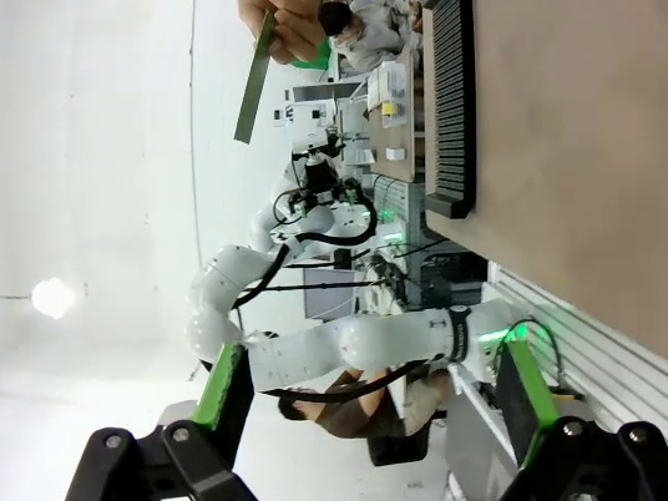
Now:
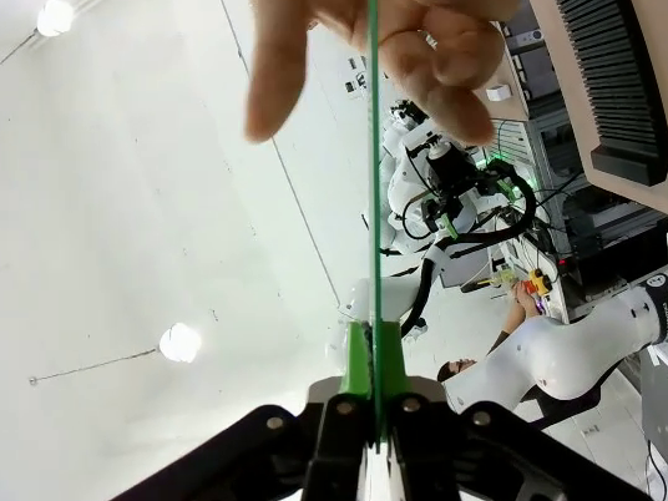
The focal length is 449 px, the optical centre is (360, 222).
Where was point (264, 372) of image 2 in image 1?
[120, 355]
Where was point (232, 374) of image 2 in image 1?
[89, 349]
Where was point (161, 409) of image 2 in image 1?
[14, 361]
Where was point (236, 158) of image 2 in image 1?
[155, 146]
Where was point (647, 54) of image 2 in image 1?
[476, 128]
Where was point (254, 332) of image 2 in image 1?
[121, 315]
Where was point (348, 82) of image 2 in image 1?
[277, 110]
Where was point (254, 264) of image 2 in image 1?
[139, 251]
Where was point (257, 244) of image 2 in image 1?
[148, 233]
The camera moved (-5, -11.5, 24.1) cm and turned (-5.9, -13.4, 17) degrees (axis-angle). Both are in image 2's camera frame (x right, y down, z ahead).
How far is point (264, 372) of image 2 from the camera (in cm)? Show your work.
Same point in image 1: (120, 355)
Lens distortion: too large to triangulate
Estimated depth ≈ 532.1 cm
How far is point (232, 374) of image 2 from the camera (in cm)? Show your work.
Same point in image 1: (89, 349)
Lens distortion: too large to triangulate
Estimated depth ≈ 545.9 cm
